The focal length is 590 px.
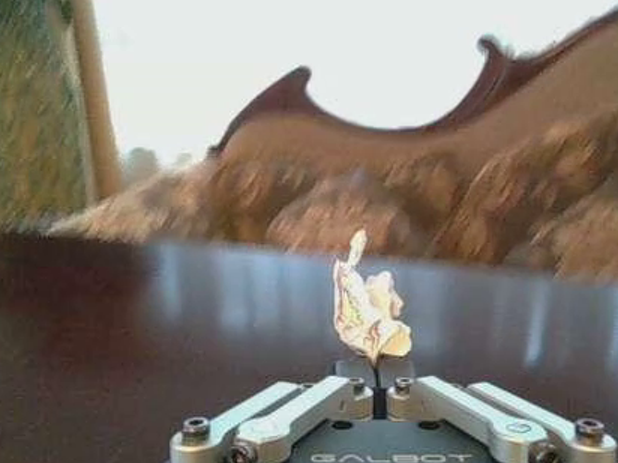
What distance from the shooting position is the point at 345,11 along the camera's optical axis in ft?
5.929

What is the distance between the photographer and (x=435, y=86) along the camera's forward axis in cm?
174.9

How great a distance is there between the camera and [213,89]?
2.076 metres

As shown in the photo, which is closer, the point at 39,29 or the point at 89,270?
the point at 89,270

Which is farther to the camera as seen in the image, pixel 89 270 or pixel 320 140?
pixel 320 140

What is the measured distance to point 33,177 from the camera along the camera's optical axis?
82.64 inches

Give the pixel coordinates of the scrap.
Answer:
[371, 303]

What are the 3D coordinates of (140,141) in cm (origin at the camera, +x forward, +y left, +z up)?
(262.6, 73.7, 39.6)

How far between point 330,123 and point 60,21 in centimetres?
104.1

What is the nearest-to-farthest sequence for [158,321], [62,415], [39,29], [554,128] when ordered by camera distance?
[62,415] → [158,321] → [554,128] → [39,29]

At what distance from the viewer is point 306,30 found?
1.875 meters

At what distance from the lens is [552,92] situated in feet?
5.174

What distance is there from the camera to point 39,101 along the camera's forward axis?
2.017 meters

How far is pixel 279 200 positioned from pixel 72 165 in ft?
3.077

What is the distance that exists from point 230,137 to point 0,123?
79.6 cm

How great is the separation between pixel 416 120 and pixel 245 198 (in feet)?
1.880

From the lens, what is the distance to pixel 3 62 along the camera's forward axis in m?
1.938

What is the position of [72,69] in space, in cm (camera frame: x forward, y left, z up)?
(255.0, 100.1, 69.0)
